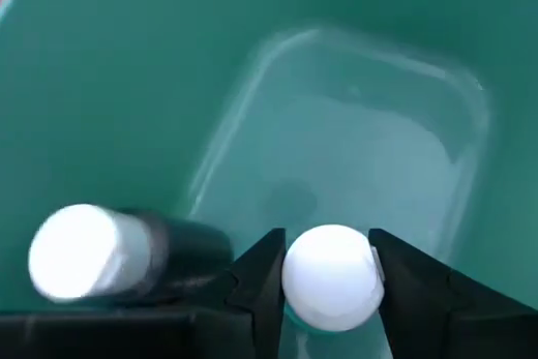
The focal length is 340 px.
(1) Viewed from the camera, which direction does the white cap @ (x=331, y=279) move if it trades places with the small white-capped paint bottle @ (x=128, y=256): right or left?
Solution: left
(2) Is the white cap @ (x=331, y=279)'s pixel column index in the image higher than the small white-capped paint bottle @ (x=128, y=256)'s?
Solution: yes
